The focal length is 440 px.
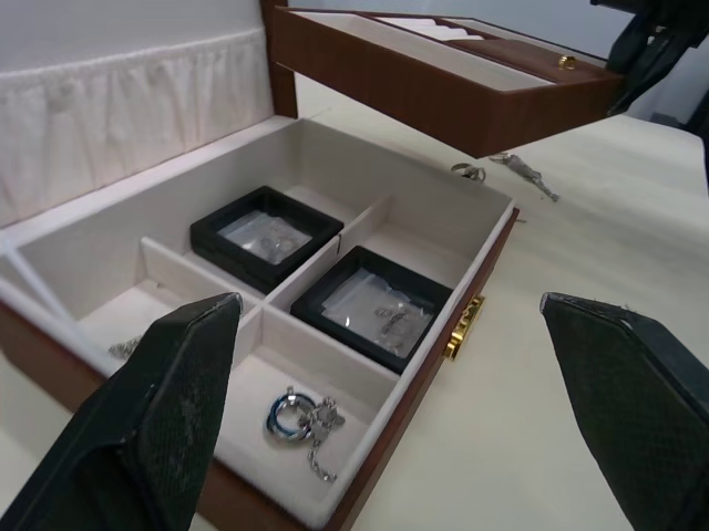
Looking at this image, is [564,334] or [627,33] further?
[627,33]

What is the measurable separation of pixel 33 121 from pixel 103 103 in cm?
3.4

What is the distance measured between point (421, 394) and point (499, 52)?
22.2 cm

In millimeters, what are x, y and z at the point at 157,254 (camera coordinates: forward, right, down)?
(226, -102, -5)

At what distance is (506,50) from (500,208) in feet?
0.369

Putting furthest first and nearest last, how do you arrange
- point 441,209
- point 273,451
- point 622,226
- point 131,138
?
point 622,226, point 441,209, point 131,138, point 273,451

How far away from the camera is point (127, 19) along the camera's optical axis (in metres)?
0.217

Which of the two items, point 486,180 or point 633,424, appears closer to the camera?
point 633,424

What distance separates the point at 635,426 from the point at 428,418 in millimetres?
144

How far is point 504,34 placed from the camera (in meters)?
0.353

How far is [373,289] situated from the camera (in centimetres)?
25.2

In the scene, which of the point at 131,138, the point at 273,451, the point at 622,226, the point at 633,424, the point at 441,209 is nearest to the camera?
the point at 633,424

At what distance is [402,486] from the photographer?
0.178 meters

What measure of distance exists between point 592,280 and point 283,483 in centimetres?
27.0

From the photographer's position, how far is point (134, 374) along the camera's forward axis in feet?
0.212

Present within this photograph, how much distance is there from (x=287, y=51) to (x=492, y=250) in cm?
17.5

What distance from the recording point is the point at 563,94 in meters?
0.216

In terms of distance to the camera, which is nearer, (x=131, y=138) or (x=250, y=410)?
(x=250, y=410)

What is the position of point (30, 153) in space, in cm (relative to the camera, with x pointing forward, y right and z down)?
(19.1, -14.3, -4.9)

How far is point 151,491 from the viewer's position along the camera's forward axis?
6.0cm

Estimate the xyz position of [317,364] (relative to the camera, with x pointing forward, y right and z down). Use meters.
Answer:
(0.200, -0.017, 0.046)

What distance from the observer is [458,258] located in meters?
0.293

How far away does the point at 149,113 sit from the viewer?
236mm
